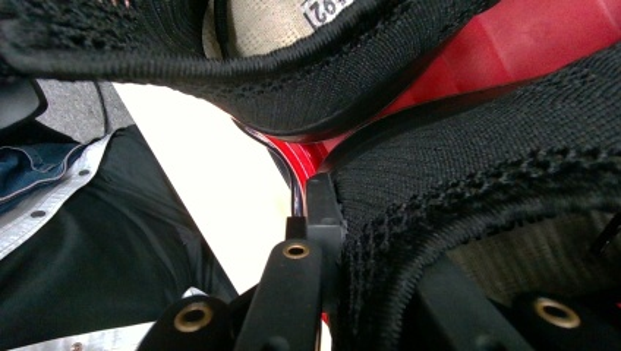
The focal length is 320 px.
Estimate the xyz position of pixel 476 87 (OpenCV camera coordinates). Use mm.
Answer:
(69, -37, 132)

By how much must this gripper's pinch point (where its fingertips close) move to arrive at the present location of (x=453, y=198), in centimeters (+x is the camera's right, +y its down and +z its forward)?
(2.2, -0.2, -4.5)

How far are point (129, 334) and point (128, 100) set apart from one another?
33.2cm

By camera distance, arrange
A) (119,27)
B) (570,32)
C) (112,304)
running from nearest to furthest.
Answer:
1. (119,27)
2. (570,32)
3. (112,304)

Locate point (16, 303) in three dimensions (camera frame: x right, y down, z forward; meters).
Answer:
(-0.330, 0.145, 0.357)

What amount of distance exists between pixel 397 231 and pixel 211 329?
42mm

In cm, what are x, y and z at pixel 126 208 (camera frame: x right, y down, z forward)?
(-28.6, 5.2, 49.5)

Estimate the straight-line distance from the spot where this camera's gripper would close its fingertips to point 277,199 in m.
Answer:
0.378

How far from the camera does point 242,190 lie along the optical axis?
0.480 meters

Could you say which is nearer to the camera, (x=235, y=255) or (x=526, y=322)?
(x=526, y=322)

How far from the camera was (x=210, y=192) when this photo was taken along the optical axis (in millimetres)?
476

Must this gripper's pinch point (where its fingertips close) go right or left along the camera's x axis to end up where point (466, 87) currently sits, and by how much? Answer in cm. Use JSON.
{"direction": "right", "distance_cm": 5.7}

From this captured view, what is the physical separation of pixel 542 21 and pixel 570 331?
0.388 ft

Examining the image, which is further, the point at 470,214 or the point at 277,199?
the point at 277,199

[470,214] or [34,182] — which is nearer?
[470,214]

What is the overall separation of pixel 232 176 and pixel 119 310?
0.241 meters

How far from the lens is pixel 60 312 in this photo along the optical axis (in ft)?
1.269

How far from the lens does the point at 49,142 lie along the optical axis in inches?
21.01

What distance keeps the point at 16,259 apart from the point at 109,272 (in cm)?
10.1

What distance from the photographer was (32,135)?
0.500 meters

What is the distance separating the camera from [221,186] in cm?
47.7

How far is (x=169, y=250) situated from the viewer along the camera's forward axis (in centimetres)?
51.6

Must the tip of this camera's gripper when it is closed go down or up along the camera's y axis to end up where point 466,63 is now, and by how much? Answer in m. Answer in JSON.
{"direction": "up", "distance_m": 0.053}

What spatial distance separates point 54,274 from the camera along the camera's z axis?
39.2cm

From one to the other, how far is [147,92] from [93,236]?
0.709 feet

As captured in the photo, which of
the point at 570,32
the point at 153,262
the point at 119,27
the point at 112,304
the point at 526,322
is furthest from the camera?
the point at 153,262

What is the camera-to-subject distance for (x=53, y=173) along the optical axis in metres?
0.468
